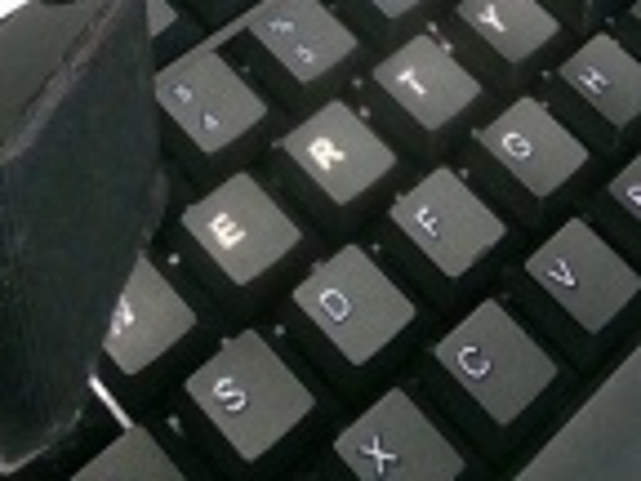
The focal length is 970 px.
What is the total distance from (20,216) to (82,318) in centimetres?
1.8

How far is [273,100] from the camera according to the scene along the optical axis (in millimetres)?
152

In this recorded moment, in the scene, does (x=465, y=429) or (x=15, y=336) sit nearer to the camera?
(x=15, y=336)

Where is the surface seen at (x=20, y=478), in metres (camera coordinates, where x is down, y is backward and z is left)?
(0.030, -0.129, 0.038)

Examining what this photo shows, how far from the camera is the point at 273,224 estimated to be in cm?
14.1

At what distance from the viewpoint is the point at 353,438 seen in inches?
5.17

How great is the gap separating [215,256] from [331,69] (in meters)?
0.035

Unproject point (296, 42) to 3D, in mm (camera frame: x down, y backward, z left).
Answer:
(-32, -152, 4)

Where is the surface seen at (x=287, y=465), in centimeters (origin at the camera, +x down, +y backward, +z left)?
(2.9, -13.3, 0.4)

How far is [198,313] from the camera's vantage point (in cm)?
13.7

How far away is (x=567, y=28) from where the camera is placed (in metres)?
0.160

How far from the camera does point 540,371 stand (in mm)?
135

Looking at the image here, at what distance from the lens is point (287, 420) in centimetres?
13.1

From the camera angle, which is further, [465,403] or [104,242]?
[465,403]

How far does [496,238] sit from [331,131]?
29 mm

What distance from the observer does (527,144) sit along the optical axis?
14.7 centimetres

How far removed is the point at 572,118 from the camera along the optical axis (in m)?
0.153

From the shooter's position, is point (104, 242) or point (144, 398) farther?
point (144, 398)

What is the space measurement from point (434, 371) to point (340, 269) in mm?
19

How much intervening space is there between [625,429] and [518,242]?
0.030 meters
